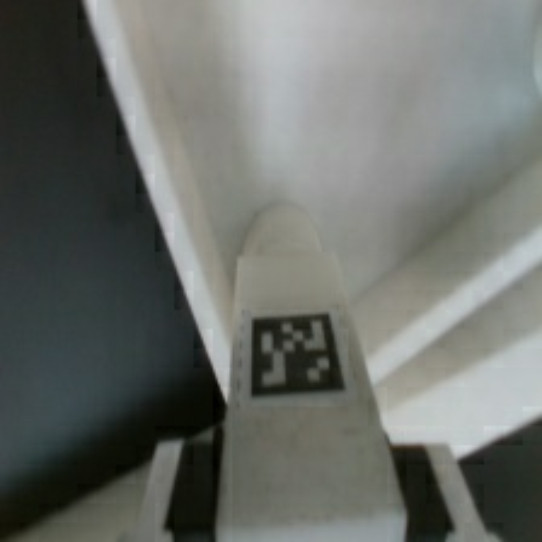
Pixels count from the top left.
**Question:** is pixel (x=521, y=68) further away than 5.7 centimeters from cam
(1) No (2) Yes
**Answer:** 2

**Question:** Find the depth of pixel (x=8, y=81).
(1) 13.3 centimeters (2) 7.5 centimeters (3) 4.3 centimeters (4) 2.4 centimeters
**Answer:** 1

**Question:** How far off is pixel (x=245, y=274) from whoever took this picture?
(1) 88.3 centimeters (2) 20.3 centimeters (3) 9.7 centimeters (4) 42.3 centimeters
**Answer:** 3

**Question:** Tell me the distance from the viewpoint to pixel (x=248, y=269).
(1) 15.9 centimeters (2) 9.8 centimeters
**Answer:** 2

